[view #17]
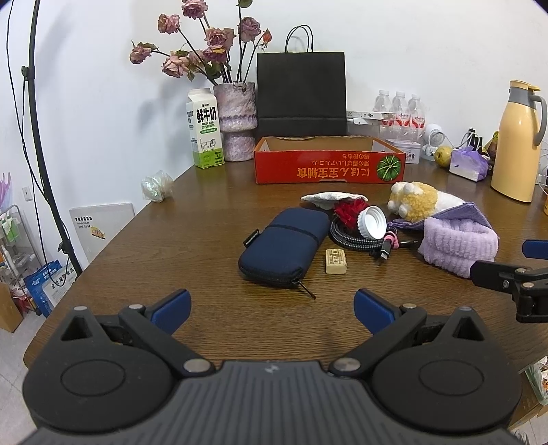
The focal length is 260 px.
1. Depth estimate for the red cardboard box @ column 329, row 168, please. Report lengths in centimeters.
The distance between the camera and the red cardboard box @ column 329, row 168 comes out to 50.8 cm.
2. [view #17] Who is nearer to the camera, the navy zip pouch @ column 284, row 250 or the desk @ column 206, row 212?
Between the desk @ column 206, row 212 and the navy zip pouch @ column 284, row 250, the nearer to the camera turns out to be the navy zip pouch.
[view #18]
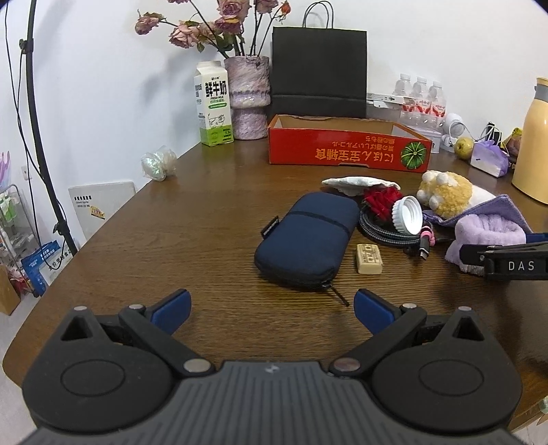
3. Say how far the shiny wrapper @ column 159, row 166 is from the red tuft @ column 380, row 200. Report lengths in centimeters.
The red tuft @ column 380, row 200 lies at a distance from the shiny wrapper @ column 159, row 166 of about 36.0 cm.
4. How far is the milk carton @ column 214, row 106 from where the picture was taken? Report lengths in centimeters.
The estimated depth of the milk carton @ column 214, row 106 from the camera is 59.5 cm.
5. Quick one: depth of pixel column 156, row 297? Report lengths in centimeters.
Measured from the camera, pixel column 156, row 297 is 20.0 cm away.
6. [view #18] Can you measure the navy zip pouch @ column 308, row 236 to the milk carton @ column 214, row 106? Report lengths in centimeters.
The vector from the navy zip pouch @ column 308, row 236 to the milk carton @ column 214, row 106 has a length of 52.7 cm.
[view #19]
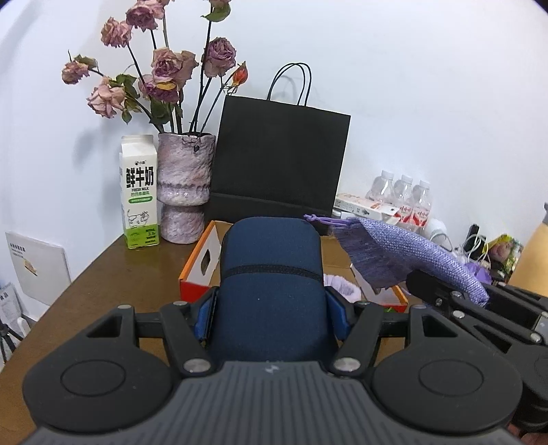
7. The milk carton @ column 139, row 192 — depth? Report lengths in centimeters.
The milk carton @ column 139, row 192 lies at roughly 45.7 cm from the camera.
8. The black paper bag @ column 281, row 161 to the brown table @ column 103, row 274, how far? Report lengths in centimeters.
The black paper bag @ column 281, row 161 and the brown table @ column 103, row 274 sit about 40.4 cm from each other.
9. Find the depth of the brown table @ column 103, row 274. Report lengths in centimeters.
The z-distance from the camera to the brown table @ column 103, row 274 is 38.6 cm.
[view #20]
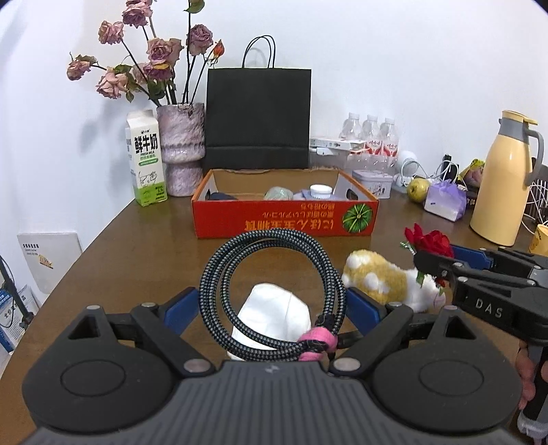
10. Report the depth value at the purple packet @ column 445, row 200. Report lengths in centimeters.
In camera coordinates, the purple packet @ column 445, row 200 has a depth of 54.2 cm.
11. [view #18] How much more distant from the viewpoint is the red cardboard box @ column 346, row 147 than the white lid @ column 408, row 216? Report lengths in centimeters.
The depth of the red cardboard box @ column 346, row 147 minus the depth of the white lid @ column 408, row 216 comes out to 20.4 cm.
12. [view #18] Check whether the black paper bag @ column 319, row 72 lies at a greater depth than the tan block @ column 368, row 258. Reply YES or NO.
YES.
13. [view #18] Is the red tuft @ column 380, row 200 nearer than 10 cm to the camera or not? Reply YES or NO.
NO.
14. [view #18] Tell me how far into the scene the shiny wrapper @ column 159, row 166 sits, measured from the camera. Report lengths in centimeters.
The shiny wrapper @ column 159, row 166 appears at a camera distance of 41.1 cm.
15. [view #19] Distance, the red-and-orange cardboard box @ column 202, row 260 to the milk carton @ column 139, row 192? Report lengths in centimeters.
The distance separating the red-and-orange cardboard box @ column 202, row 260 and the milk carton @ column 139, row 192 is roughly 20.1 cm.
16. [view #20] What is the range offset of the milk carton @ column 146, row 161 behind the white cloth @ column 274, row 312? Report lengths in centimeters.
Subtracting the depth of the white cloth @ column 274, row 312 from that of the milk carton @ column 146, row 161 gives 27.7 cm.
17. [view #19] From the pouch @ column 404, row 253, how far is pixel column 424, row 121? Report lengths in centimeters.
Straight-line distance, the pouch @ column 404, row 253 to pixel column 424, row 121: 59.1 cm.
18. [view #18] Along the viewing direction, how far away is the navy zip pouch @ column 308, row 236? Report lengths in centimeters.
The navy zip pouch @ column 308, row 236 is at a depth of 21.7 cm.
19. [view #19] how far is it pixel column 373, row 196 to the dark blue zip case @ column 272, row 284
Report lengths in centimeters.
Pixel column 373, row 196 and the dark blue zip case @ column 272, row 284 sit about 56.3 cm from each other.
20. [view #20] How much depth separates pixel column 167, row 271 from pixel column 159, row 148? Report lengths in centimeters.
The distance from the camera to pixel column 159, row 148 exceeds that to pixel column 167, row 271 by 20.5 cm.
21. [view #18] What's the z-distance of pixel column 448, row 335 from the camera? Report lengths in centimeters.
The scene depth at pixel column 448, row 335 is 6.6 cm.
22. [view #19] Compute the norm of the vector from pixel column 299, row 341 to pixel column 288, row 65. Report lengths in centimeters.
The Euclidean distance from pixel column 299, row 341 to pixel column 288, row 65 measures 56.7 cm.
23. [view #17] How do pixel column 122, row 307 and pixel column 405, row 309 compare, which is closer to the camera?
Between pixel column 405, row 309 and pixel column 122, row 307, the nearer to the camera turns out to be pixel column 405, row 309.
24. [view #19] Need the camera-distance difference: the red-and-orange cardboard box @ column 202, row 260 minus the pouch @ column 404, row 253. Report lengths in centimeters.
How much farther the red-and-orange cardboard box @ column 202, row 260 is than the pouch @ column 404, row 253 from the camera: 24.9 cm.
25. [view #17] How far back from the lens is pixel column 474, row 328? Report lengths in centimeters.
The photo places pixel column 474, row 328 at a depth of 6.7 cm.
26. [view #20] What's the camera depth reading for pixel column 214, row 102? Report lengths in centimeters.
Pixel column 214, row 102 has a depth from the camera of 54.8 cm.
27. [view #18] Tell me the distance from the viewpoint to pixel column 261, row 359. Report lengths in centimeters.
The depth of pixel column 261, row 359 is 15.2 cm.
